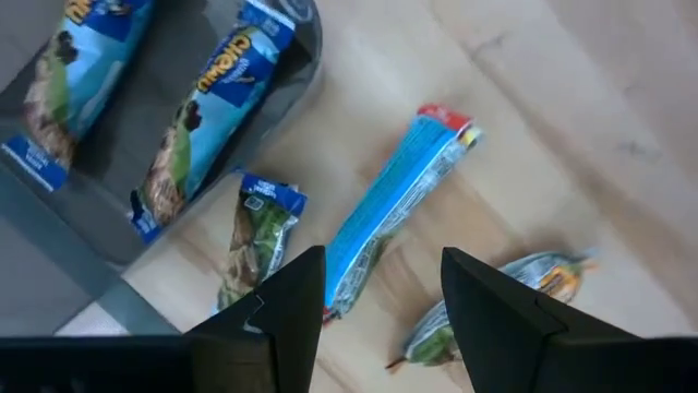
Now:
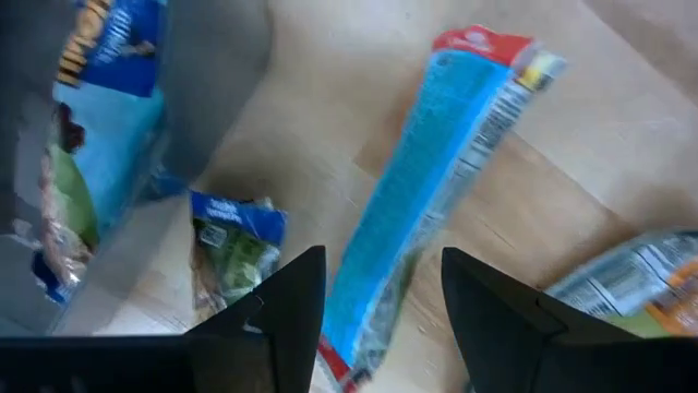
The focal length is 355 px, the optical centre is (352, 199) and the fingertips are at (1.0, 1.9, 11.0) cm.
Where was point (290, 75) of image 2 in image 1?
[327, 113]
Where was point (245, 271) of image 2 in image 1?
[273, 229]
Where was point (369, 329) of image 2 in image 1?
[346, 282]
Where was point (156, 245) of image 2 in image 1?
[209, 205]
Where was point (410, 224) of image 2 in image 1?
[385, 214]
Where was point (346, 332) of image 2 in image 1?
[331, 280]
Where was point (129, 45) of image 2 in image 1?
[241, 76]
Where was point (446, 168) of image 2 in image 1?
[413, 182]
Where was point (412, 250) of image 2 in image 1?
[383, 229]
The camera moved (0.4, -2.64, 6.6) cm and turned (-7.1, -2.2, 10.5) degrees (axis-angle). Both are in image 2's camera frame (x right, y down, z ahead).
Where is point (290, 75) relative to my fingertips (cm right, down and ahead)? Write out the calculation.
Match in image 1: (327, 113)
Lens distortion: small
With the camera's turn undone = (327, 113) rotated by (7.1, 2.2, -10.5) degrees = (320, 70)
Parallax in x = 320 − 290 = 30 px
Pixels from centre = 320 − 352 = -32 px
Depth = (focal length × move right − pixels from centre × move ahead) ÷ parallax = (355 × 0.4 − (-32) × 6.6) ÷ 30 = (142 − (-211.2)) ÷ 30 = 353.2 ÷ 30 = 11.8 cm
Right of the camera = (x − centre x) × depth ÷ focal length = (290 − 352) × 11.8 ÷ 355 = -2.1 cm
Down from the camera = (y − centre y) × depth ÷ focal length = (75 − 199) × 11.8 ÷ 355 = -4.1 cm
From the fingertips = (right, down, depth) − fingertips = (-2.1, -4.1, 11.8) − (1.0, 1.9, 11.0) = (-3.1, -6.0, 0.8) cm
Would the fingertips close on that exact spot? no
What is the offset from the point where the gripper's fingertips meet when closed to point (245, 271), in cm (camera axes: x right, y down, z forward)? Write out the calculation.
Match in image 1: (273, 229)
Lens distortion: small
With the camera's turn undone = (273, 229) rotated by (7.1, 2.2, -10.5) degrees = (290, 198)
Parallax in y = 198 − 271 = -73 px
Pixels from centre = 198 − 199 = -1 px
Depth = (focal length × move down − pixels from centre × move ahead) ÷ parallax = (355 × (-2.64) − (-1) × 6.6) ÷ (-73) = (-937.2 − (-6.6)) ÷ (-73) = -930.6 ÷ (-73) = 12.7 cm
Right of the camera = (x − centre x) × depth ÷ focal length = (245 − 352) × 12.7 ÷ 355 = -3.8 cm
Down from the camera = (y − centre y) × depth ÷ focal length = (271 − 199) × 12.7 ÷ 355 = 2.6 cm
From the fingertips = (right, down, depth) − fingertips = (-3.8, 2.6, 12.7) − (1.0, 1.9, 11.0) = (-4.8, 0.7, 1.7) cm
Would the fingertips close on that exact spot? maybe
